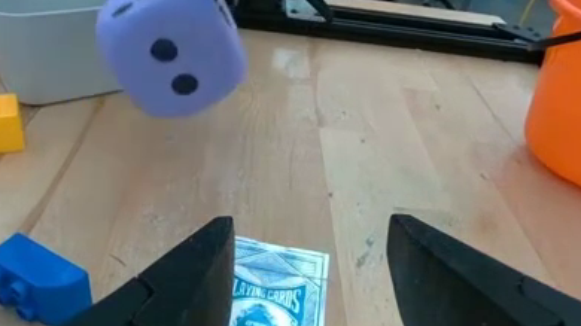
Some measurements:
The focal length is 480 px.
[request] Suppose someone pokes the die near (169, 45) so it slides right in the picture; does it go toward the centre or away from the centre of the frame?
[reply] toward the centre
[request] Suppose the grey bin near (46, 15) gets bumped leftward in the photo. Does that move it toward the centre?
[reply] no
